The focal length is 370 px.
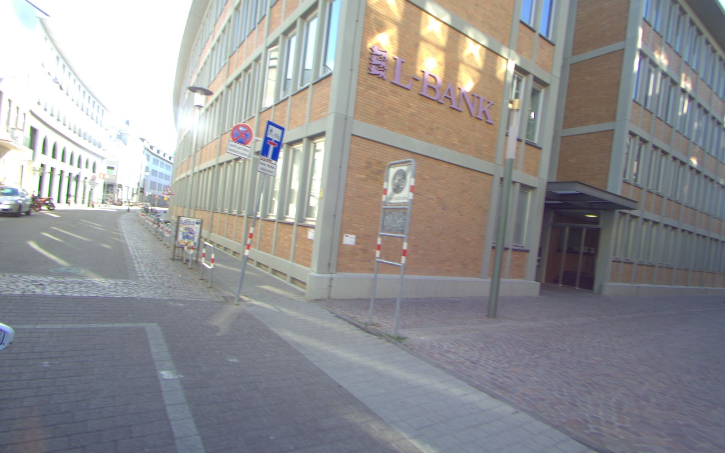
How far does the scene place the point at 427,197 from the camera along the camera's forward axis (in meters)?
9.37

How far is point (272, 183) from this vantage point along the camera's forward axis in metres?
10.9

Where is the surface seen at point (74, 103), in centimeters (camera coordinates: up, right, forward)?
(1605, -3637, 4674)

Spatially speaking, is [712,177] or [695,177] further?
[712,177]

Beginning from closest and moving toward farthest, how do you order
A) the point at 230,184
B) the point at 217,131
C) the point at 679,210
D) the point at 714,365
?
1. the point at 714,365
2. the point at 230,184
3. the point at 217,131
4. the point at 679,210

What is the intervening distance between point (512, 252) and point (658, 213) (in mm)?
11140

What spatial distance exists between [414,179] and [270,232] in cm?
587

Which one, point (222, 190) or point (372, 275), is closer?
point (372, 275)

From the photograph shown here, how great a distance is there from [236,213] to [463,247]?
7.87 meters

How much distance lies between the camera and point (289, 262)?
29.5ft

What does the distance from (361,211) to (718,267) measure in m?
26.9

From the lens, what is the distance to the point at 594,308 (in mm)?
10925

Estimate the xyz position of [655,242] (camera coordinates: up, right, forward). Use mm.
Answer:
(-248, 13978, 17891)

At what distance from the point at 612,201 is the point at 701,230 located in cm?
1309

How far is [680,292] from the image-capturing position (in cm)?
1938

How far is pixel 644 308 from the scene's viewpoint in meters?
12.6

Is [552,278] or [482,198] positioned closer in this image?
[482,198]

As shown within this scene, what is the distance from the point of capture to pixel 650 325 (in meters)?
9.28

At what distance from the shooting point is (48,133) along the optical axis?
38.8 metres

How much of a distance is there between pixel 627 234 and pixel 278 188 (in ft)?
48.2

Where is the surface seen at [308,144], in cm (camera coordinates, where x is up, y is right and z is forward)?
(211, -131, 882)

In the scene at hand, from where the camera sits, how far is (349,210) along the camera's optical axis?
8134 mm

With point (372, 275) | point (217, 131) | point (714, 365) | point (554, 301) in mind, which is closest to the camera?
point (714, 365)
